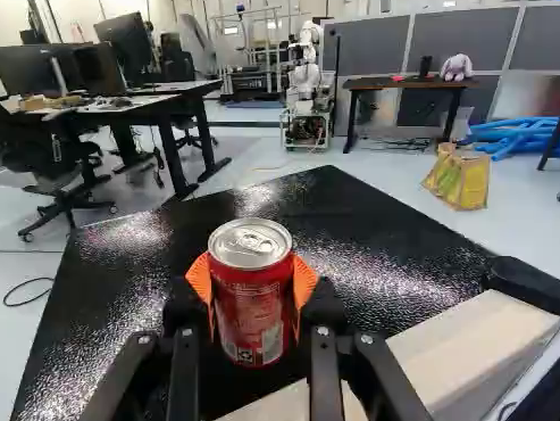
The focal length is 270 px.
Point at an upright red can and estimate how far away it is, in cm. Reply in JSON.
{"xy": [253, 306], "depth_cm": 16.7}
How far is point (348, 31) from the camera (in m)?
2.828
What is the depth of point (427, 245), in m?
0.314
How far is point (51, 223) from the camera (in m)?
2.076
